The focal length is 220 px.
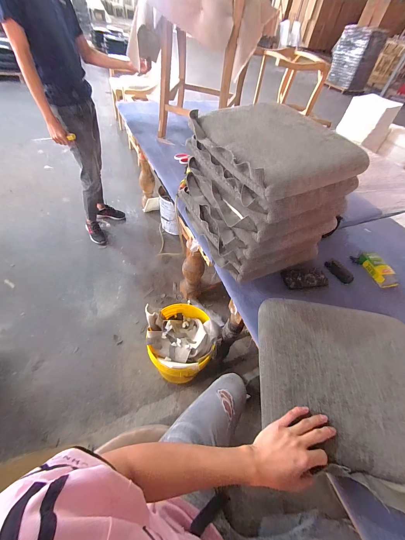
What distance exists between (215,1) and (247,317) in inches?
50.73

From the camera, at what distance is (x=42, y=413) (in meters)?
1.033

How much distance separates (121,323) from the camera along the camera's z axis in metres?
1.362

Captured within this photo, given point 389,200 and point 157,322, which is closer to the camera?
point 157,322

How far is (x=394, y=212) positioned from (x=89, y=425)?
207.7cm

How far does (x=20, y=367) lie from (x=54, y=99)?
4.644ft

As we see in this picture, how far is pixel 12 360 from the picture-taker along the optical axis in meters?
1.143

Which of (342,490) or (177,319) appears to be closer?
(342,490)

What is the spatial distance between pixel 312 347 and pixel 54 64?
65.70 inches

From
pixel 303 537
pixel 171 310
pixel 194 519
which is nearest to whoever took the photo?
pixel 194 519

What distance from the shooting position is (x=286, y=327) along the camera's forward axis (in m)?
0.584

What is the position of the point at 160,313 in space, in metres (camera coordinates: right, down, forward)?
(-0.200, 0.211, 1.049)

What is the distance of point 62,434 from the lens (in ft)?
3.298

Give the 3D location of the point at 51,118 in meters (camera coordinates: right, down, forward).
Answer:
(-0.785, -0.787, 1.135)

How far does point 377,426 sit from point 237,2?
152.4 centimetres

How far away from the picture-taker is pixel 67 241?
166.0cm

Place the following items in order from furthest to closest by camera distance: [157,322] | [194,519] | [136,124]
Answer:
[136,124] > [157,322] > [194,519]

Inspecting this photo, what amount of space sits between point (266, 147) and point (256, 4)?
36.84 inches

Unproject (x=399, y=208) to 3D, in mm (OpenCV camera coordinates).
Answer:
(1213, -375, 1341)

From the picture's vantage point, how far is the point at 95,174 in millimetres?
1462

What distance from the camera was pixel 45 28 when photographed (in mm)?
1006

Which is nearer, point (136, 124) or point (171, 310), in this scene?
point (171, 310)

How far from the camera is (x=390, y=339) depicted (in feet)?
1.936
